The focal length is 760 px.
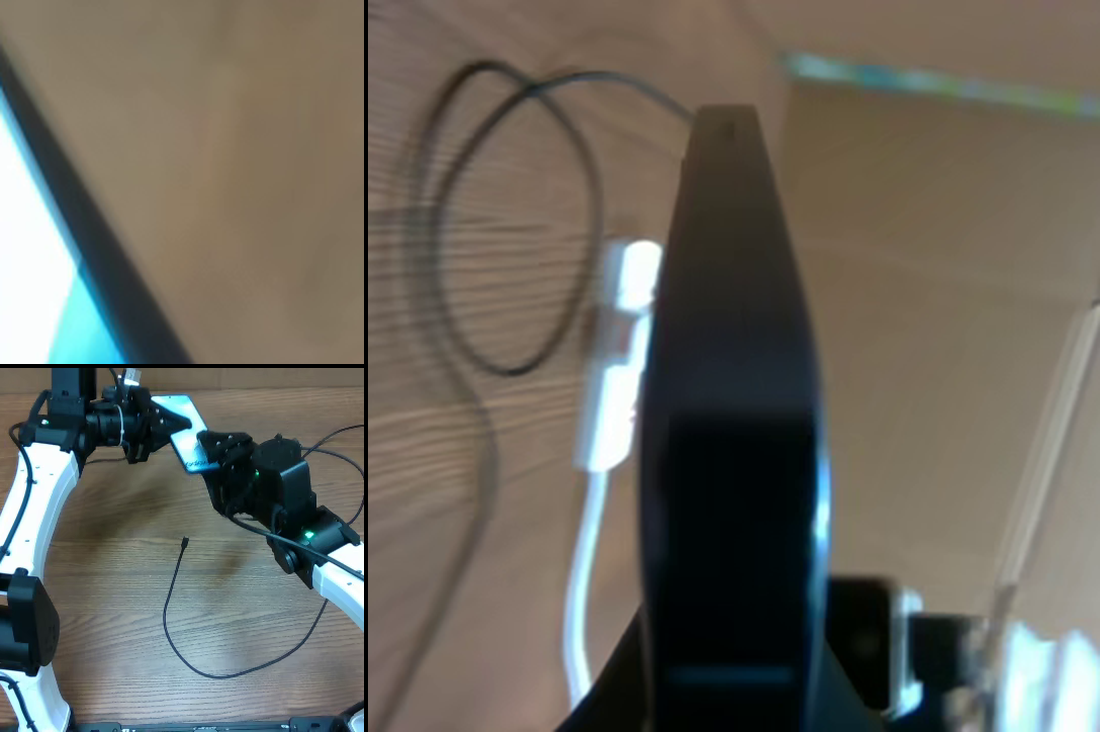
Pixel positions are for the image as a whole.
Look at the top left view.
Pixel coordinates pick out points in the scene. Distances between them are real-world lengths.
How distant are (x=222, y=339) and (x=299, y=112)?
0.905 ft

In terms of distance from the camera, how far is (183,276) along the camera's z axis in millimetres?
745

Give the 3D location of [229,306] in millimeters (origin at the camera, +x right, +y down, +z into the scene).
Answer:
(41, 111, 668)

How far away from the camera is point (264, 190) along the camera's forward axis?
0.567 metres

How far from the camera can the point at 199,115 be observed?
631 millimetres

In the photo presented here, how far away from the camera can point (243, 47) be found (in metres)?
0.548

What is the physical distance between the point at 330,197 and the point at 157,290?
36.2 centimetres

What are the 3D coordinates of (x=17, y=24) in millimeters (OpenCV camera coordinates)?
(-109, -103, 498)

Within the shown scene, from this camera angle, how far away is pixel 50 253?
114 mm

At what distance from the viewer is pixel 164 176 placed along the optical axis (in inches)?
28.11

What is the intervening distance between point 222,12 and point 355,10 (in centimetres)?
14.5

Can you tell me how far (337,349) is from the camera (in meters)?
0.529

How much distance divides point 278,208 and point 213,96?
0.108 meters

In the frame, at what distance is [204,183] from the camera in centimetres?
65.2

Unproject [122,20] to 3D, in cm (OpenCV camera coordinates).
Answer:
(-4.3, -11.2, 53.4)

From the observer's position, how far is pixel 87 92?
0.579 metres
